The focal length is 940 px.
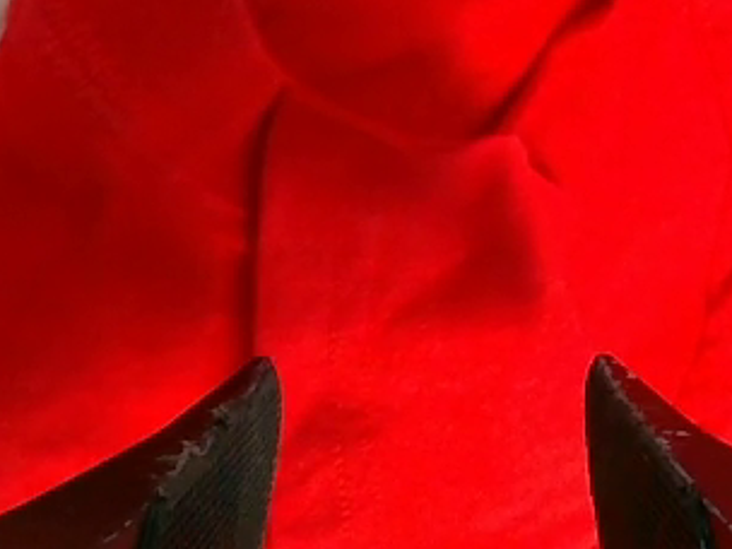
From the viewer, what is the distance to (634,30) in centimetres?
18.8

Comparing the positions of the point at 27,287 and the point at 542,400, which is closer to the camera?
the point at 27,287

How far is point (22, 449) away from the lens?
143 millimetres

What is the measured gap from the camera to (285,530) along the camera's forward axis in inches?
6.72

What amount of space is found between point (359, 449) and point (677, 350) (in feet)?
0.395

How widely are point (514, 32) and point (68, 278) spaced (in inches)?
3.56

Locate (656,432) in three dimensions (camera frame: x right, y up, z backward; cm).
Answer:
(3.4, -1.8, -10.8)

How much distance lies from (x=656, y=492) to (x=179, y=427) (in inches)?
2.21

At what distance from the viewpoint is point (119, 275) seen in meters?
0.140

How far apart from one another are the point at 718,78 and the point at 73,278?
14.9 cm

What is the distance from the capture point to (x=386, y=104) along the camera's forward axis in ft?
0.528

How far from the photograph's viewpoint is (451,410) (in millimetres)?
174

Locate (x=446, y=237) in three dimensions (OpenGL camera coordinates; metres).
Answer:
(0.014, 0.006, -0.157)

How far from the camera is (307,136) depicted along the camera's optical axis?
14.2 cm

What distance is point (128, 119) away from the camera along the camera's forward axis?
127 mm

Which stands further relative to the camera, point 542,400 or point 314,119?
point 542,400

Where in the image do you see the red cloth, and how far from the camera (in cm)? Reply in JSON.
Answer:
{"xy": [456, 164], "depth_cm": 15.0}

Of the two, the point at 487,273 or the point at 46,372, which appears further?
the point at 487,273
